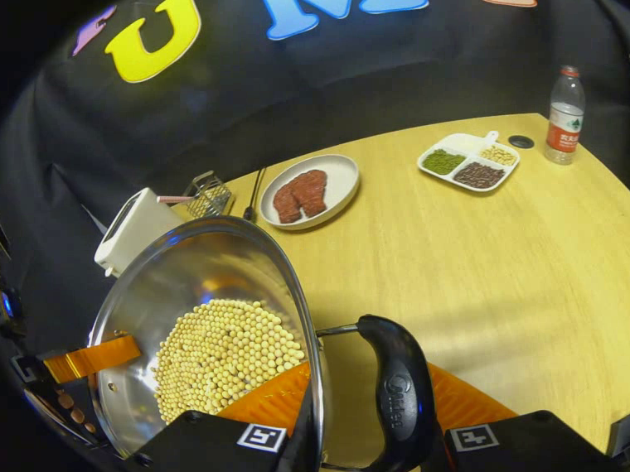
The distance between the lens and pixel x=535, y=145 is 37.0 centimeters.
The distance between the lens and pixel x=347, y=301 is 33.8 centimeters.
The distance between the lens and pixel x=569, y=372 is 13.7 centimeters.
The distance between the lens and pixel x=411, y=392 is 7.7 centimeters.
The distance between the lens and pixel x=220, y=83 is 52.4 centimeters.
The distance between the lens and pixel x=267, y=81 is 52.5 centimeters.
